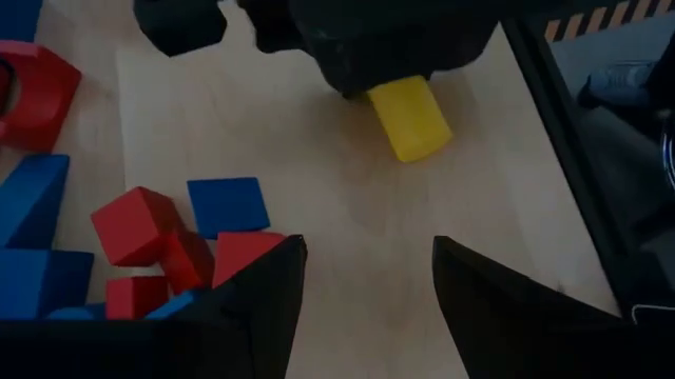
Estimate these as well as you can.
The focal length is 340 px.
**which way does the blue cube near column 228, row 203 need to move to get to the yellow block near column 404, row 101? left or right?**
right

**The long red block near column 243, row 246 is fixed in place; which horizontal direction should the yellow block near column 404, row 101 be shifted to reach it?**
left

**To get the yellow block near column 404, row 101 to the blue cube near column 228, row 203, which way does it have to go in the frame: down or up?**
down

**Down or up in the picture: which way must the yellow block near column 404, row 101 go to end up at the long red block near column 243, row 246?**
down

